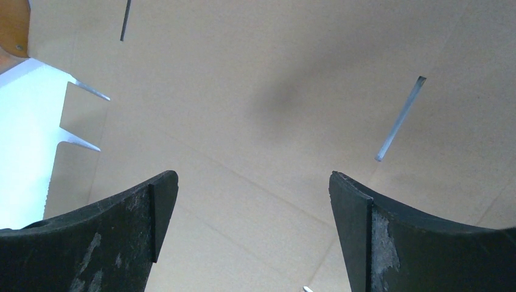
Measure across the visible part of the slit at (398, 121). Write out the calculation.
Actual size ≈ 6.1 cm
Edges: (377, 161), (423, 77)
Size in the image = √((423 - 377)² + (161 - 77)²) = 96 px
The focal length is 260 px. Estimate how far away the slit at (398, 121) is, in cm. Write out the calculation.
Depth = focal length × actual size / size in the image = 260 × 6.1 / 96 = 16.5 cm
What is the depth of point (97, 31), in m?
0.27
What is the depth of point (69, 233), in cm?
6.7
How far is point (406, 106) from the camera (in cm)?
17.3
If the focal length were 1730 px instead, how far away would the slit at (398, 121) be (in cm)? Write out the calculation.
Depth = focal length × actual size / size in the image = 1730 × 6.1 / 96 = 109.9 cm
